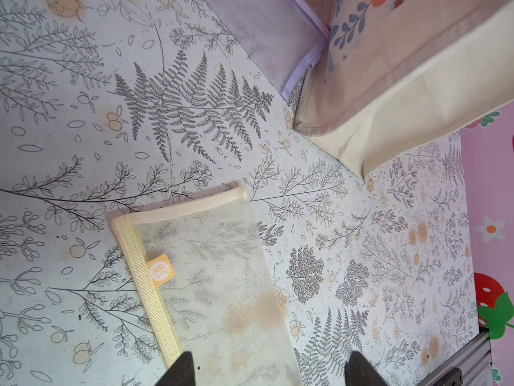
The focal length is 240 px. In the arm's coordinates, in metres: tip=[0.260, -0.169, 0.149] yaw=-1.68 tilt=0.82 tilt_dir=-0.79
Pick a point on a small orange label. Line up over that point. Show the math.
Small orange label: pixel (161, 271)
Going straight down, the gripper lands at: (184, 305)
Gap right in the image ≈ -0.020 m
Gap up in the image ≈ 0.028 m
Image right, in the arm's axes = (cos(yaw), sin(yaw)) = (cos(-1.68), sin(-1.68)) = (-0.109, -0.994)
Image up, in the arm's axes = (-sin(yaw), cos(yaw)) = (0.994, -0.109)
Move = gap right × image right + gap up × image up = -0.020 × (-0.109, -0.994) + 0.028 × (0.994, -0.109) = (0.030, 0.017) m
Target = tip + move = (0.260, -0.169) + (0.030, 0.017) = (0.290, -0.152) m
Length of the move = √(0.030² + 0.017²) = 0.034 m
Lined up before the move (within 0.02 m)? 0.034 ≥ 0.02, so no
